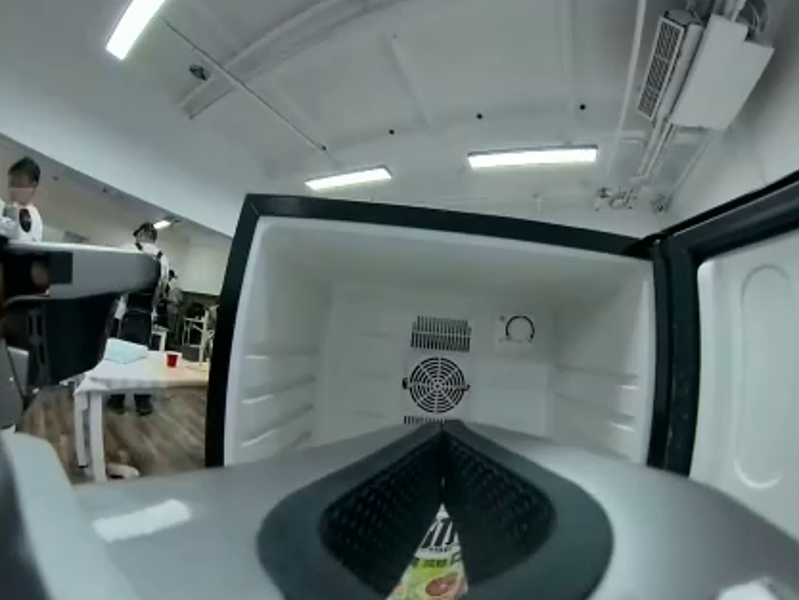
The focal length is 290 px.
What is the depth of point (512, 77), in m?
2.371
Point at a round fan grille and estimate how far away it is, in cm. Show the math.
Location: (437, 386)
Edges: (417, 405), (457, 365)
Apparent span = √((457 - 417)² + (405 - 365)²) = 57 px
Actual span ≈ 8.6 cm
Depth = focal length × actual span / apparent span = 290 × 8.6 / 57 = 43.8 cm
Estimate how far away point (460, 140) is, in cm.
330.4
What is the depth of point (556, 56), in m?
2.068
